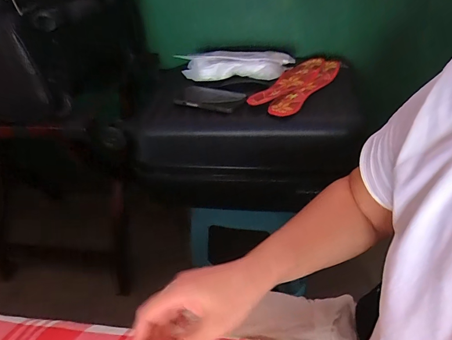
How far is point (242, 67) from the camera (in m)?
0.73
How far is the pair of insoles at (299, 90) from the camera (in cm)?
70.7
